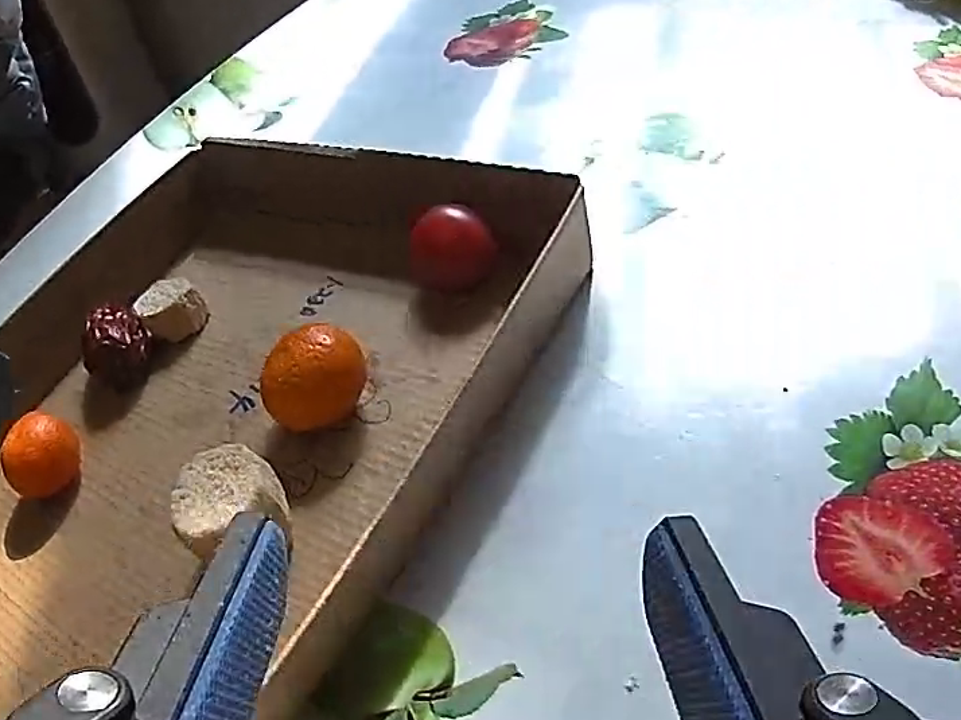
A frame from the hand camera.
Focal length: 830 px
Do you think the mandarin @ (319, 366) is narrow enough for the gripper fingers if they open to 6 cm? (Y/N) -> Y
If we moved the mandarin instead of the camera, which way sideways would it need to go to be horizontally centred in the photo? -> right
